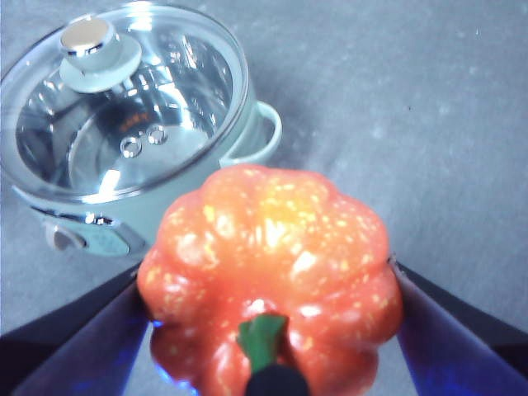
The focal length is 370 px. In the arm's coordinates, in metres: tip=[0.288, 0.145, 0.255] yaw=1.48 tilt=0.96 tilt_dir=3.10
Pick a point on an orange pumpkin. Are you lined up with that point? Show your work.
Orange pumpkin: pixel (272, 281)
Where the gripper would land, going straight down: (270, 268)
Offset right in the picture ≈ 0.003 m
Offset up in the picture ≈ -0.020 m
Picture right, in the arm's axes = (cos(yaw), sin(yaw)) = (cos(1.48), sin(1.48)) = (0.091, 0.996)
Picture up, in the arm's axes = (-sin(yaw), cos(yaw)) = (-0.996, 0.091)
Move = offset right × picture right + offset up × picture up = 0.003 × (0.091, 0.996) + (-0.020) × (-0.996, 0.091) = (0.020, 0.001) m
Target = tip + move = (0.288, 0.145) + (0.020, 0.001) = (0.308, 0.146) m
Length of the move = √(0.020² + 0.001²) = 0.02002 m
Lined up (within 0.02 m)? 0.02002 ≥ 0.02, so no
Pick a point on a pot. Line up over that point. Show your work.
Pot: pixel (100, 214)
Where the gripper would land, going straight down: (270, 268)
Offset right in the picture ≈ -0.142 m
Offset up in the picture ≈ 0.097 m
Picture right, in the arm's axes = (cos(yaw), sin(yaw)) = (cos(1.48), sin(1.48)) = (0.091, 0.996)
Picture up, in the arm's axes = (-sin(yaw), cos(yaw)) = (-0.996, 0.091)
Move = offset right × picture right + offset up × picture up = -0.142 × (0.091, 0.996) + 0.097 × (-0.996, 0.091) = (-0.110, -0.133) m
Target = tip + move = (0.288, 0.145) + (-0.110, -0.133) = (0.178, 0.012) m
Length of the move = √((-0.110)² + (-0.133)²) = 0.173 m
Lined up before moving (within 0.02 m)? 0.173 ≥ 0.02, so no
